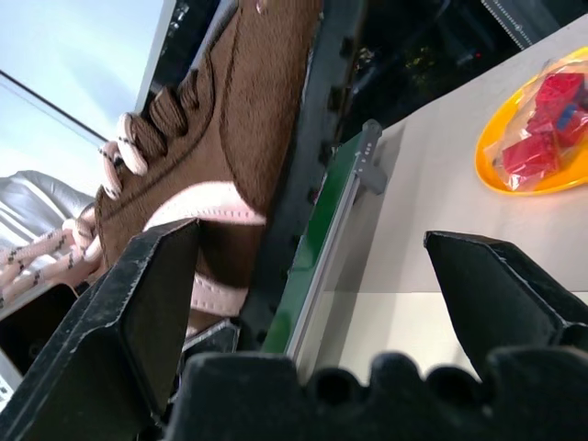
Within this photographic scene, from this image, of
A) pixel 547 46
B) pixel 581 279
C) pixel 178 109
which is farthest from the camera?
pixel 547 46

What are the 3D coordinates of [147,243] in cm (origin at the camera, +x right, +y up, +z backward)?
(-2.9, -0.5, -7.5)

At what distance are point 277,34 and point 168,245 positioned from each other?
2.43 inches

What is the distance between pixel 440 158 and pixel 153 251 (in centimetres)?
51.6

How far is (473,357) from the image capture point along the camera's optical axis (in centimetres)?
8.0

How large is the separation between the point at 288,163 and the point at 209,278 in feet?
0.14

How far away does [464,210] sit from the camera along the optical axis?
16.33 inches

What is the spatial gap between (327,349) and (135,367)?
43.9cm

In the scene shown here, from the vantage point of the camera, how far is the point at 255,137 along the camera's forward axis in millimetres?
100

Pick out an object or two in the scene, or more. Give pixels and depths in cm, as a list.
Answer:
- yellow plate [491, 157]: 41.5 cm

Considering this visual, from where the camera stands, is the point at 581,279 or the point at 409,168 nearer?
the point at 581,279

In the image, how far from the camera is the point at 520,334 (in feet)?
0.22

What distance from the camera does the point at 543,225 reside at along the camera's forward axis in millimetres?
320

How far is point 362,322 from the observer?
0.45 meters

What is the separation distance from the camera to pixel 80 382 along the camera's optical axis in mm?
55

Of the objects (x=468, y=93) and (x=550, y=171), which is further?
(x=468, y=93)

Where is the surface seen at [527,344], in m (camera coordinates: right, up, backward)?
(0.043, -0.023, -0.065)

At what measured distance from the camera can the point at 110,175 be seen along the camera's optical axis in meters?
0.13
